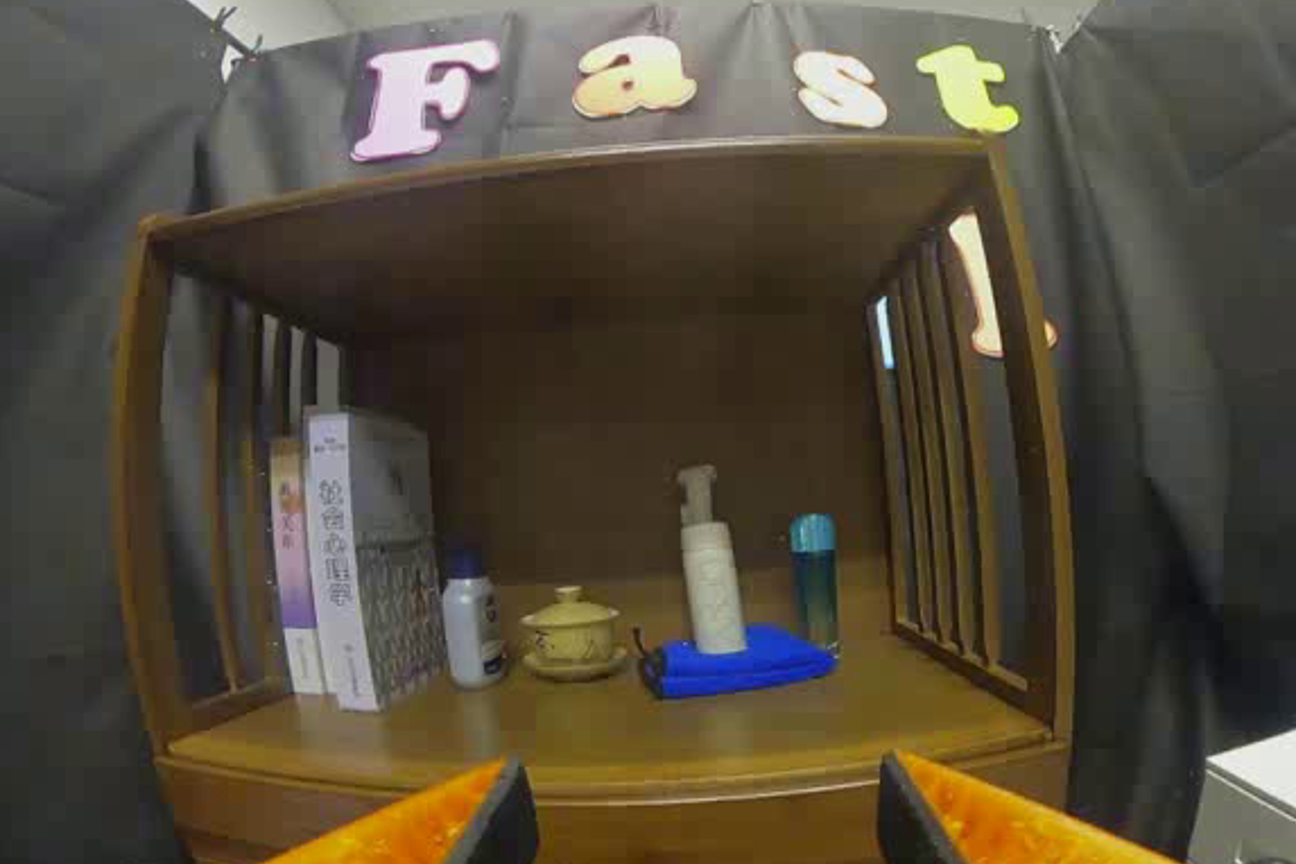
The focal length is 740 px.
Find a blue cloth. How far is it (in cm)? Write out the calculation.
Location: (776, 663)
Endpoints: (662, 669), (817, 647)
Span in the image = √((817 − 662)² + (669 − 647)²) = 157 px
Physical span ≈ 11.9 cm
Depth = focal length × physical span ÷ span in the image = 740 × 11.9 ÷ 157 = 56.1 cm
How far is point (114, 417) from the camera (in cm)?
34.5
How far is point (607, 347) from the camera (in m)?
0.714
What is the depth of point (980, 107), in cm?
122.1
